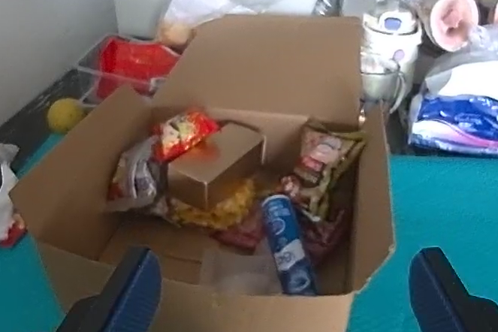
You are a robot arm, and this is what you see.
Query: Suppose the image is mirrored so that its left and right trade places. Is the yellow ball then on the left or right side?
Result: right
Query: Sweeping sideways from the photo's centre, which direction gets you to the edge without ever passing the yellow ball, right or left?
Result: right
